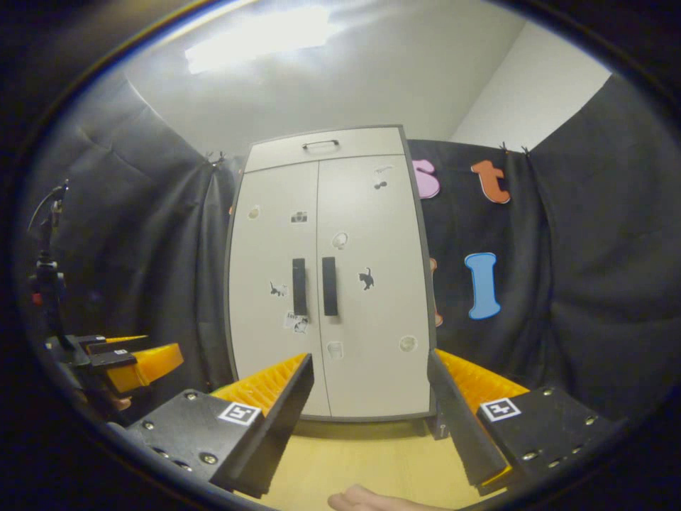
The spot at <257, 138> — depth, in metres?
2.049 metres.
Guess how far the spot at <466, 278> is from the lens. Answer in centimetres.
82.7 centimetres.
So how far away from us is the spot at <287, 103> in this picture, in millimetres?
1636 millimetres.
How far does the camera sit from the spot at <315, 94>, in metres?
1.565 metres.
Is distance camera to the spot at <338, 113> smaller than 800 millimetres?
No.
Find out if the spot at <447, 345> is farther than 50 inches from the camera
No.
